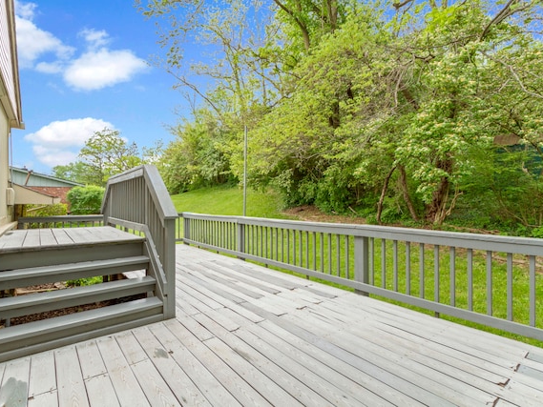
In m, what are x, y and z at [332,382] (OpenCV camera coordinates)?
(0.36, 1.06, 1.74)

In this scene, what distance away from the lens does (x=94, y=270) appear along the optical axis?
9.01ft

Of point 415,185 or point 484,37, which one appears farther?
point 415,185

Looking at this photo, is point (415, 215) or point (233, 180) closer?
point (415, 215)

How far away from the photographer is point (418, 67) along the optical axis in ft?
19.2

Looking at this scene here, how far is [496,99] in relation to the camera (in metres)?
5.00

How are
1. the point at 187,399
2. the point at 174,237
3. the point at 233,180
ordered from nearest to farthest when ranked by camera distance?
the point at 187,399 < the point at 174,237 < the point at 233,180

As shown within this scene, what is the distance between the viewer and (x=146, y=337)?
234 centimetres

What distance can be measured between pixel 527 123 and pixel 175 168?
780 inches

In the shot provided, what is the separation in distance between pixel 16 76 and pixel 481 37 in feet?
26.9

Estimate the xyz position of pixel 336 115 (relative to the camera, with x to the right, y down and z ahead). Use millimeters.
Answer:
(1831, -2472, 8258)

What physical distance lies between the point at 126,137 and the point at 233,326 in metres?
26.7

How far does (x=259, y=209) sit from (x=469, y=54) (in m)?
8.68

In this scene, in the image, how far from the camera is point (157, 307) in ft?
8.74

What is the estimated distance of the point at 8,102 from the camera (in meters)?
4.21

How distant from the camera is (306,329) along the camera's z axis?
2475 millimetres

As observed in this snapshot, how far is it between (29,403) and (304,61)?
832cm

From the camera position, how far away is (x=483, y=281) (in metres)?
4.57

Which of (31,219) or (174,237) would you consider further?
(31,219)

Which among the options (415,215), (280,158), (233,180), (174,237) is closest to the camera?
(174,237)

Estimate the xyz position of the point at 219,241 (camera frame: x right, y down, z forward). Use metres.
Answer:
(-1.02, 0.74, 5.79)

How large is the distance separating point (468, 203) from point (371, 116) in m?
3.45

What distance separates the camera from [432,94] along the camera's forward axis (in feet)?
18.9
